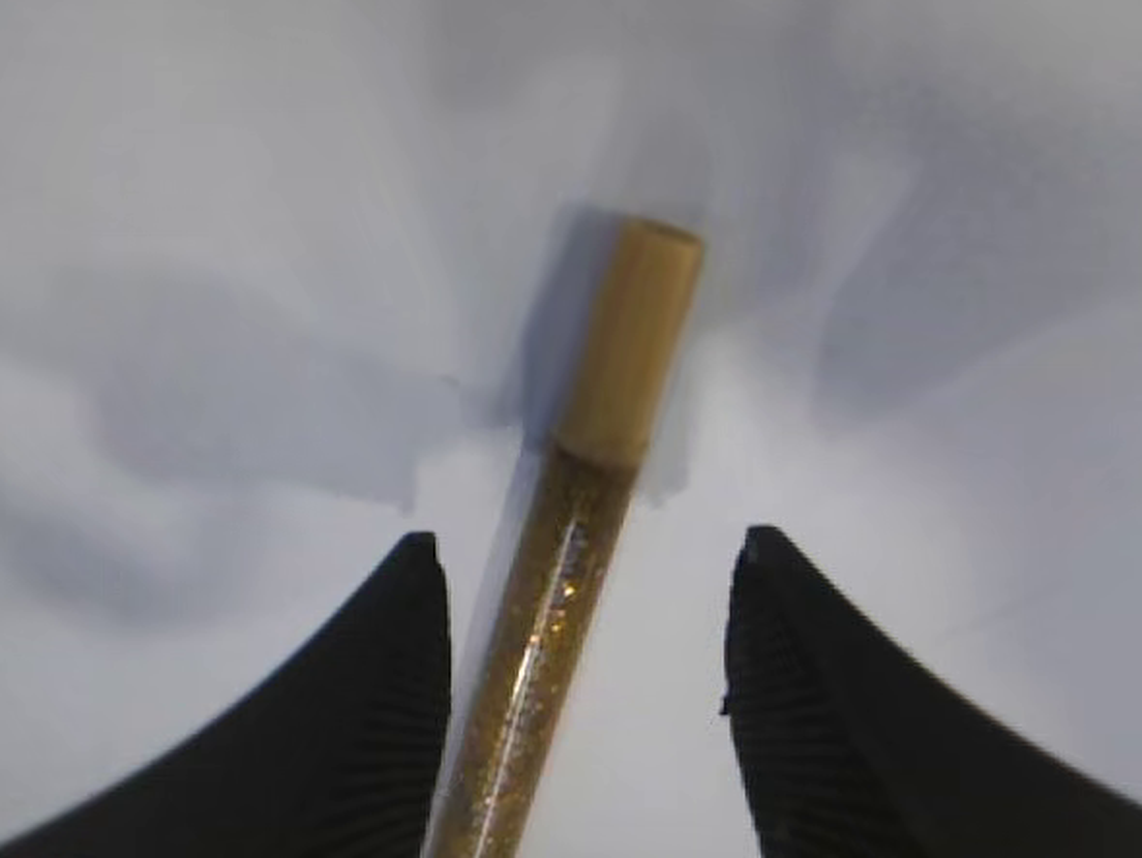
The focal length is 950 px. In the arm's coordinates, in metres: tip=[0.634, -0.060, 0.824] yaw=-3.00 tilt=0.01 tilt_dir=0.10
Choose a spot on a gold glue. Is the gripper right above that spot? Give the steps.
Gold glue: pixel (571, 589)
Spot straight below the gripper: (582, 488)
Error right in the image ≈ -0.001 m
Error up in the image ≈ -0.017 m
Image right, in the arm's axes = (cos(yaw), sin(yaw)) = (cos(-3.00), sin(-3.00)) = (-0.990, -0.141)
Image up, in the arm's axes = (-sin(yaw), cos(yaw)) = (0.141, -0.990)
Move = error right * image right + error up * image up = -0.001 * (-0.990, -0.141) + (-0.017) * (0.141, -0.990) = (-0.001, 0.017) m
Goal = tip + move = (0.634, -0.060) + (-0.001, 0.017) = (0.633, -0.043) m
Distance to move = sqrt((-0.001)^2 + 0.017^2) = 0.017 m
Lined up (within 0.02 m)? 0.017 < 0.02, so yes
